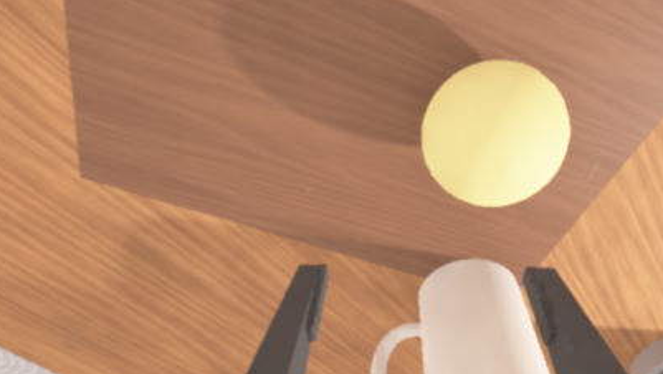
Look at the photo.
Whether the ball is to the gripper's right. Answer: yes
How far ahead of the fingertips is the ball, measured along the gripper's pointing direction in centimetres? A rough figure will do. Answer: 5 cm
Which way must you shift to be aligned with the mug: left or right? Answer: right
